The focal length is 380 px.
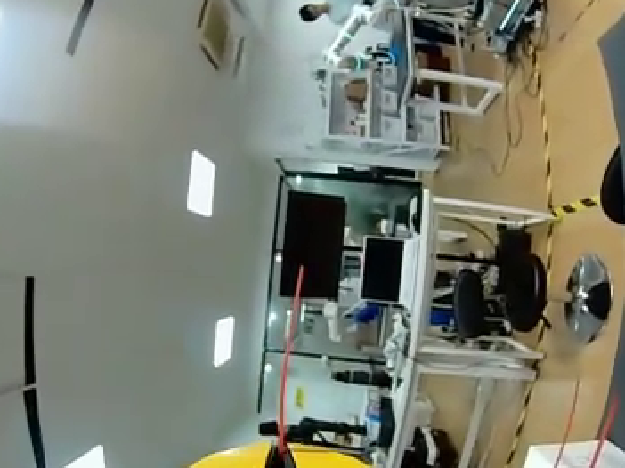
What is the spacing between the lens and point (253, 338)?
18.402 feet

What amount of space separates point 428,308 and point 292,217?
0.909m

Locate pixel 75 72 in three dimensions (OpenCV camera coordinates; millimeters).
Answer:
(-1323, -994, 1715)

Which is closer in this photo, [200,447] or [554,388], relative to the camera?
[554,388]

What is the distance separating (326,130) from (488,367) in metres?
3.440

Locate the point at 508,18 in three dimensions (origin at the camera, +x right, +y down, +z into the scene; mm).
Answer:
(1222, -1370, 1821)

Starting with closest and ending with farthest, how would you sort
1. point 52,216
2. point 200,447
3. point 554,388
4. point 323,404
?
point 554,388, point 52,216, point 200,447, point 323,404

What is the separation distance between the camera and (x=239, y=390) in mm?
5246

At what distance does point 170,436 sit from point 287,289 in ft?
7.746

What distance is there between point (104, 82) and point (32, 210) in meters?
0.970

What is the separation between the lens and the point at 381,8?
2.138 metres

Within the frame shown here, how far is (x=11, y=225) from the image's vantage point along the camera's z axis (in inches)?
54.60

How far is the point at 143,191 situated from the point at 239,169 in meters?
2.194

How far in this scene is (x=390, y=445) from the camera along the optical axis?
1.683 meters

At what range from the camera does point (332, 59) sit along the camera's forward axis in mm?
2363

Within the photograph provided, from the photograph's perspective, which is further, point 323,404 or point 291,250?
point 323,404

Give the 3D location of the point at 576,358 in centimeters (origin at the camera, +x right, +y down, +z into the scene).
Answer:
(120.5, 50.5, 131.9)

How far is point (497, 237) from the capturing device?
2.465 meters

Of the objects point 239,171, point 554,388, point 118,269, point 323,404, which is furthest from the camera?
point 323,404

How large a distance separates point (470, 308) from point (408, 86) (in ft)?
5.793

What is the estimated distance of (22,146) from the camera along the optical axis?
1408 mm

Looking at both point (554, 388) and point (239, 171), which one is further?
point (239, 171)

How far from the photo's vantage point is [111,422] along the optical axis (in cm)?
222.3
